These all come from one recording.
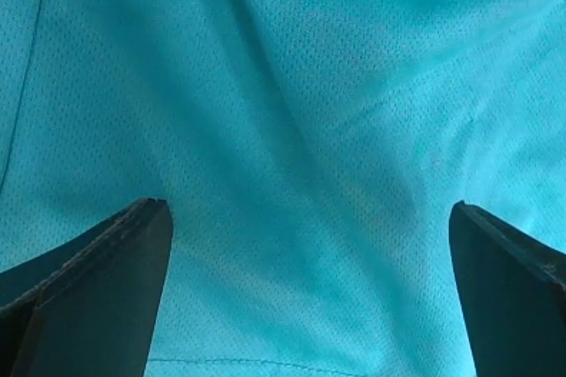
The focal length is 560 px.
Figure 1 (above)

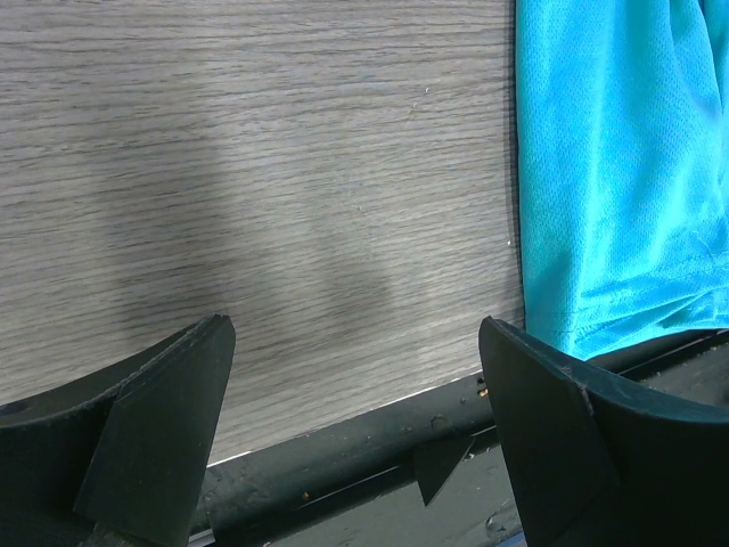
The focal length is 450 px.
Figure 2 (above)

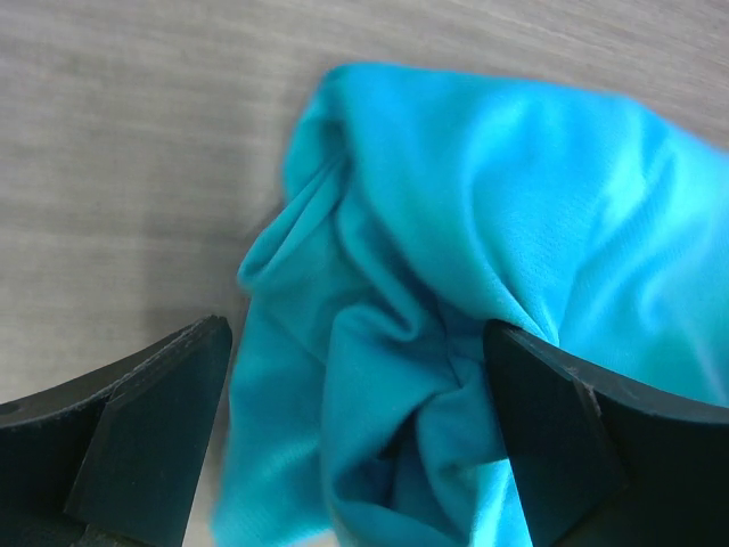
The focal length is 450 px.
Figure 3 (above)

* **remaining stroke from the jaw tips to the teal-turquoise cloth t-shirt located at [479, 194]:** 2.5 cm.
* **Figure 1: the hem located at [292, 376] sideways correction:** 0.7 cm left.
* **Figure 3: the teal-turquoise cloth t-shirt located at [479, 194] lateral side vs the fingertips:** Right.
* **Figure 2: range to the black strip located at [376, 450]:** 21.4 cm.
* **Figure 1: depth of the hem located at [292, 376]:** 19.0 cm.
